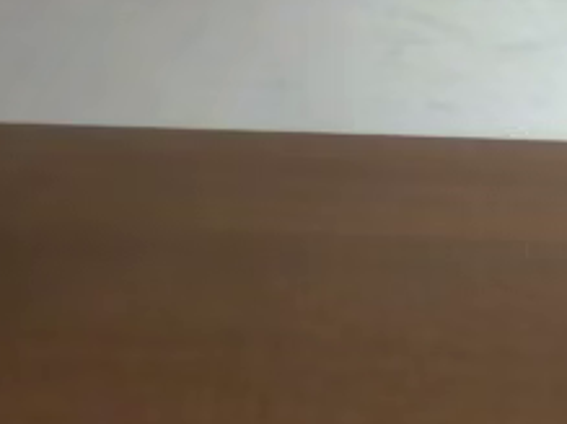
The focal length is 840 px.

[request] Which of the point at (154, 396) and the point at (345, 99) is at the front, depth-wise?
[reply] the point at (154, 396)
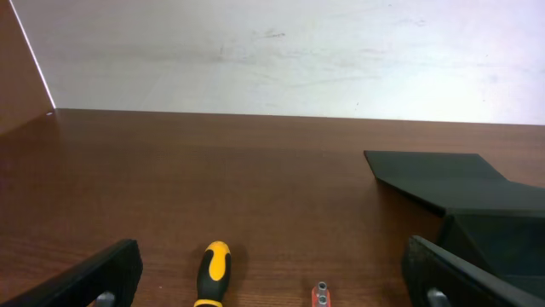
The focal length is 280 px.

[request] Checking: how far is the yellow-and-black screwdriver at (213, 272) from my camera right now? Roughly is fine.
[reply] 24 centimeters
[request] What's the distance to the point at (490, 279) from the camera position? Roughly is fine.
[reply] 6 centimeters
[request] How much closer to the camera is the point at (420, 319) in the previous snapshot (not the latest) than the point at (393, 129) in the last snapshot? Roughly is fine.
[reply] 16 centimeters
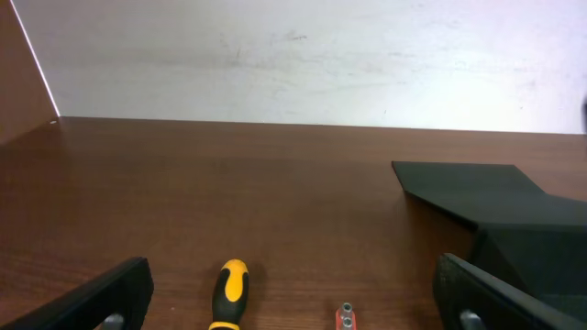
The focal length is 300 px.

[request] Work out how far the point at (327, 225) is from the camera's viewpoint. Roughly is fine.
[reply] 36 centimeters
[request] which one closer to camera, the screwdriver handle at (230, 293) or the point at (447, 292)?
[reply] the point at (447, 292)
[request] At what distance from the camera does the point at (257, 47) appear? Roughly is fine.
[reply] 56 centimeters
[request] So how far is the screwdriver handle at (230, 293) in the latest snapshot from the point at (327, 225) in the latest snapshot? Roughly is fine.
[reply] 15 centimeters
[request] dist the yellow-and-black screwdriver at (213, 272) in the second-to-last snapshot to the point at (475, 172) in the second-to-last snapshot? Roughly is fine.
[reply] 44 centimeters
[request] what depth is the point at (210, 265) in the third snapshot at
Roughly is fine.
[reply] 31 centimeters
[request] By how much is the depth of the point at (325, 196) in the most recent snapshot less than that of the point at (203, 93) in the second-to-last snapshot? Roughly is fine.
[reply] 19 centimeters
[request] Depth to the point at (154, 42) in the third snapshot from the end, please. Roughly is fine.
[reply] 64 centimeters
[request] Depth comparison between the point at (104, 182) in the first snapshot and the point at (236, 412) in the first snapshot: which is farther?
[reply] the point at (104, 182) in the first snapshot
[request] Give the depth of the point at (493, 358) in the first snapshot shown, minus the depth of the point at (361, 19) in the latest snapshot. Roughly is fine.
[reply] -14 centimeters
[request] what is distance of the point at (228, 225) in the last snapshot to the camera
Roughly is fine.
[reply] 36 centimeters
